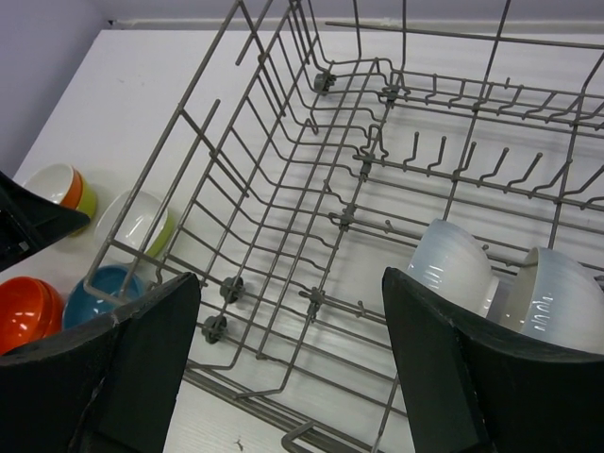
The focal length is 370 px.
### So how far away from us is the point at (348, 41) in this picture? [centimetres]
59.7

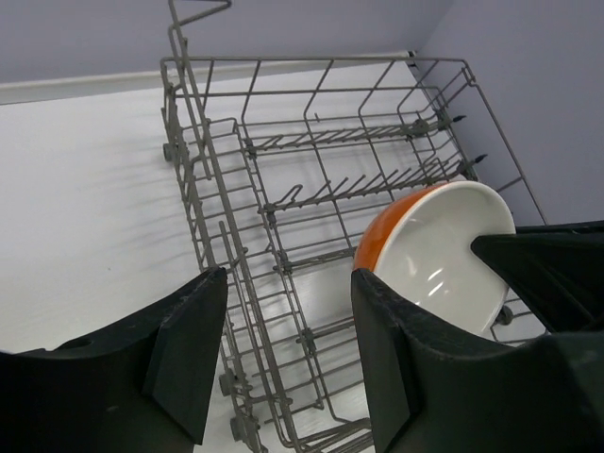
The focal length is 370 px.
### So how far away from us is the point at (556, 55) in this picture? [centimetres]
62.1

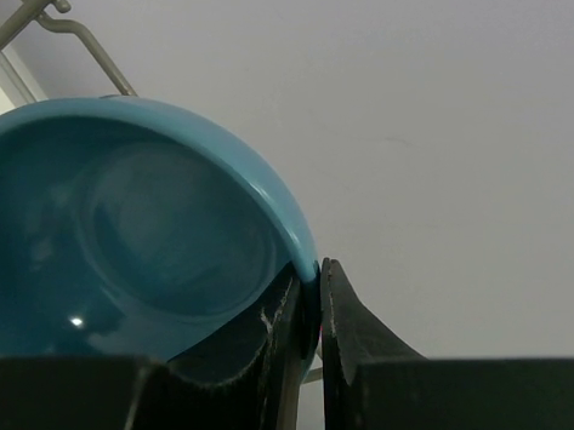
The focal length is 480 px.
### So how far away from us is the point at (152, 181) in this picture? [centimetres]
17.1

